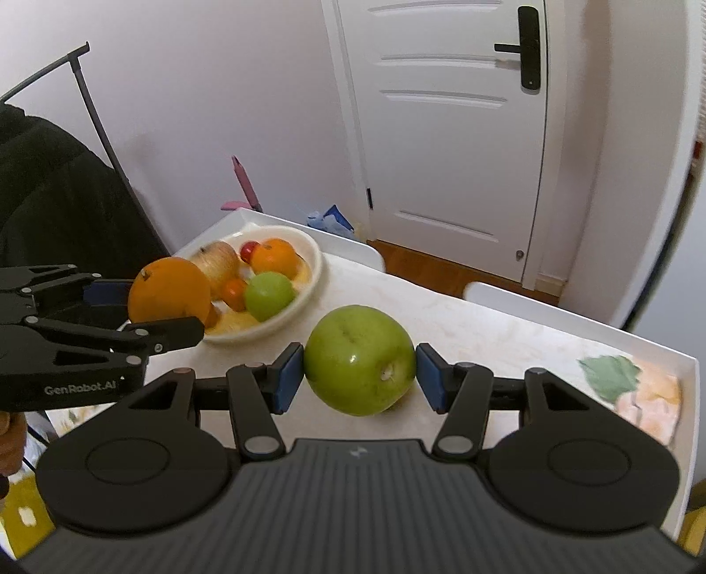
<question>If the gripper traveled in a straight line from the camera to each object, which trip would be longer, the green apple at (358,355) or the small red tomato at (234,289)?</question>
<answer>The small red tomato</answer>
<question>If this photo were rotated a full 360 degrees, would the green apple at (358,355) end up to the right or left of the small red tomato at (234,289)?</question>
<answer>Right</answer>
<question>A list sorted from nearest to farthest from the camera puts the small red tomato at (234,289) before the green apple at (358,355). Is that order correct or wrong?</question>
<answer>Wrong</answer>
<question>Which appears later when sweeping across the photo from right to left, the green apple at (358,355) or the small red tomato at (234,289)?</question>
<answer>The small red tomato</answer>
